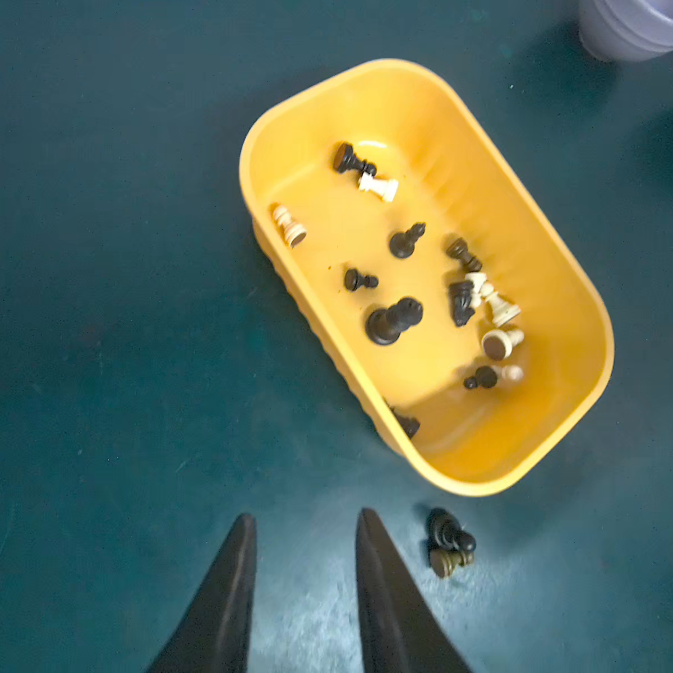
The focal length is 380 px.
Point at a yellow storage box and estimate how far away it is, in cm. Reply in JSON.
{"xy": [386, 106], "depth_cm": 27.3}
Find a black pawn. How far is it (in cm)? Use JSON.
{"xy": [401, 244], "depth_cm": 28.1}
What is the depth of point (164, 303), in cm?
25.6
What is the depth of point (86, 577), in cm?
21.5
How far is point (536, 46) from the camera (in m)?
0.37
